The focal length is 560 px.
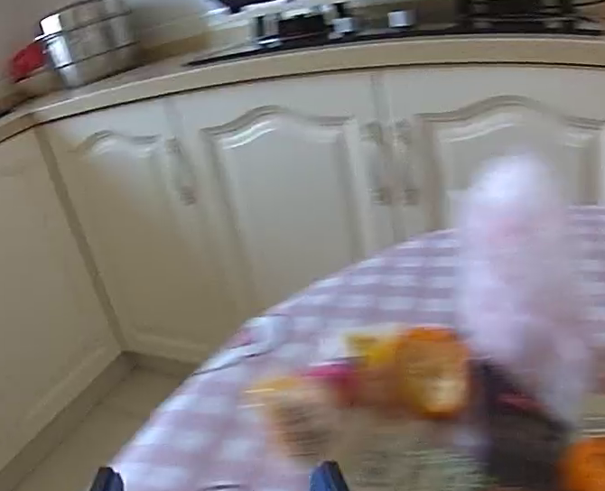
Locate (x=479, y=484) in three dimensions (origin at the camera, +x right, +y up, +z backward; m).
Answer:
(0.064, -0.078, -0.172)

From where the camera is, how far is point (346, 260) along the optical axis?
1026 mm

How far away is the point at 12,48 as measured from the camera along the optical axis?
1669 millimetres

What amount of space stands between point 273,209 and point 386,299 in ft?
2.41

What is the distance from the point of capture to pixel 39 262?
3.972 feet

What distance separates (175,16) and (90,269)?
801mm

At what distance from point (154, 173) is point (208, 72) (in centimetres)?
27.3

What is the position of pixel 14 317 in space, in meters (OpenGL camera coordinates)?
(-0.656, -0.150, -1.148)

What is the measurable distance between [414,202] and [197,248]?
49.4cm

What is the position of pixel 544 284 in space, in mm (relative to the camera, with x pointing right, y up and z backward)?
(90, -11, -192)

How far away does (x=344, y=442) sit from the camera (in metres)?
0.22

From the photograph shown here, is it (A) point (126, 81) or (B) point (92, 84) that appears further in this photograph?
(B) point (92, 84)

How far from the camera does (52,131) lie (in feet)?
3.89

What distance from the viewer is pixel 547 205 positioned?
0.601 ft

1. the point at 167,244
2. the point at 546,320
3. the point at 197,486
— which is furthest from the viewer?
the point at 167,244

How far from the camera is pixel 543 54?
70.4cm

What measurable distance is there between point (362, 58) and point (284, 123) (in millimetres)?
190

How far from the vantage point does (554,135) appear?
75.3 centimetres

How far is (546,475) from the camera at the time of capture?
176mm

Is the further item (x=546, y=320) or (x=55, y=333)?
(x=55, y=333)

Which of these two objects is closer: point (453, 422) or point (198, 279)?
point (453, 422)

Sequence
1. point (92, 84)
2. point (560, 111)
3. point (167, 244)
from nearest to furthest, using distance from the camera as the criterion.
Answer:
point (560, 111) → point (167, 244) → point (92, 84)

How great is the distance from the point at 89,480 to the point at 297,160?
857 millimetres
